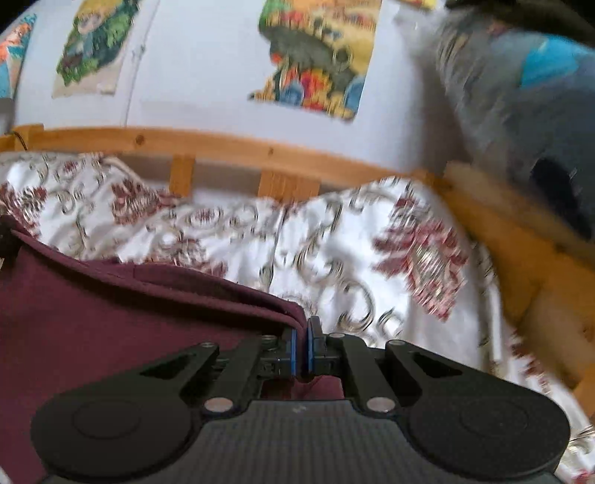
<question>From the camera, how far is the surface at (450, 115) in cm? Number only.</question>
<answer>52.7</answer>
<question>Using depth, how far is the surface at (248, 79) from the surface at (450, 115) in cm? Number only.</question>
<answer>47.3</answer>
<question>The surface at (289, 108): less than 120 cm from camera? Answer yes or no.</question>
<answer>yes</answer>
